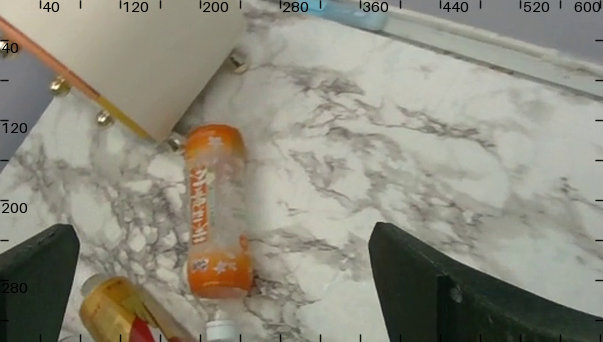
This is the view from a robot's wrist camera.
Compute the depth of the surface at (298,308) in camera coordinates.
Roughly 0.483 meters.

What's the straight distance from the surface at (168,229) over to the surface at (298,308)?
roughly 0.182 meters

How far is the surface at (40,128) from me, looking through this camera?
Somewhere near 0.702 meters.

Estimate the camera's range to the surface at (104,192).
0.617 meters, roughly.

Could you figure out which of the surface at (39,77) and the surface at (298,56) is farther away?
My answer is the surface at (39,77).

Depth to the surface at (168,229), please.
The surface at (168,229) sits about 0.564 meters away.

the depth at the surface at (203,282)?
Close to 0.456 meters.

